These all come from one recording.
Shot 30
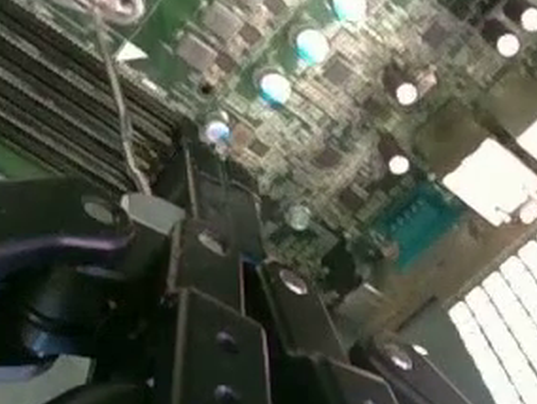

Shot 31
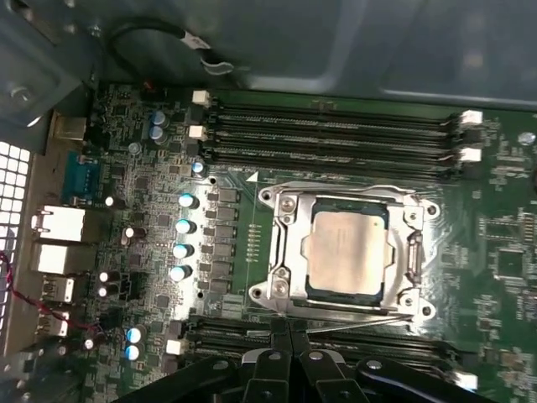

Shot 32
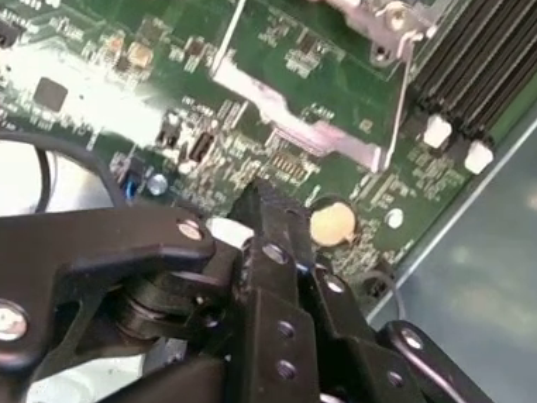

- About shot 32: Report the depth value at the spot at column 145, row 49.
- About 0.203 m from the camera.
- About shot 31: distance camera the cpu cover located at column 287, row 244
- Looks like 0.185 m.
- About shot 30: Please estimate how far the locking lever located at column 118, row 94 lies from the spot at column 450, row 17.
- The distance is about 0.092 m.
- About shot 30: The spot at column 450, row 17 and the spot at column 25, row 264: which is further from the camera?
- The spot at column 450, row 17 is deeper.
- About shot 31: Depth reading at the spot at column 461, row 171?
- About 0.175 m.
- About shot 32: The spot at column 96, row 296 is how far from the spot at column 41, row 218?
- 0.017 m or so.
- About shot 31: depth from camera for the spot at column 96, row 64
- 0.165 m from the camera.
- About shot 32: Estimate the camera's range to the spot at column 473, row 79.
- Close to 0.218 m.
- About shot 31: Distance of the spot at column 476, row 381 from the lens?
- It's roughly 0.178 m from the lens.
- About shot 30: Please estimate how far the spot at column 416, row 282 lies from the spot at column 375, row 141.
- approx 0.044 m
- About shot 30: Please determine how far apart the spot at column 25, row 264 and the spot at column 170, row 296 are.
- roughly 0.020 m
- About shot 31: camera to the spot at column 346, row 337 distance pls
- Approximately 0.182 m.
